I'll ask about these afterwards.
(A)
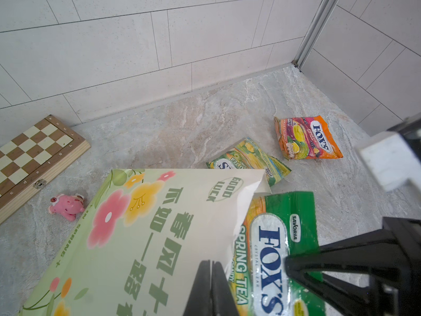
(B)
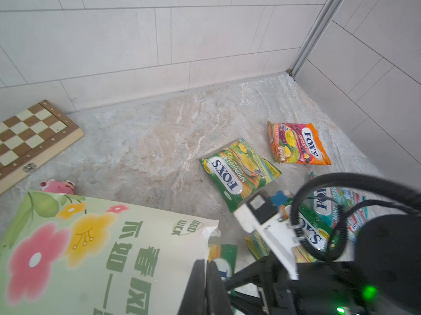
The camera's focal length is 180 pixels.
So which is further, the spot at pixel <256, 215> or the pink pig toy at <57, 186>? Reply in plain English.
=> The more distant is the pink pig toy at <57, 186>.
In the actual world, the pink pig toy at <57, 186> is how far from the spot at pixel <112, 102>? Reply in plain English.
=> About 271 mm.
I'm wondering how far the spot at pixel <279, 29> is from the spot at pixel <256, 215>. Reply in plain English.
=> About 614 mm.
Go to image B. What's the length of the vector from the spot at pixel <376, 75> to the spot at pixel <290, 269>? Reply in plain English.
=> That's roughly 650 mm.
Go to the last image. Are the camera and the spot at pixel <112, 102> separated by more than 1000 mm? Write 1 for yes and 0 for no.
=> 0
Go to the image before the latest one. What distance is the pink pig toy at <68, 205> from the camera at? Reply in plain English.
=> 322 mm, roughly.
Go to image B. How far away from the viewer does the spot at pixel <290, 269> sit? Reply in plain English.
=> Depth: 185 mm.
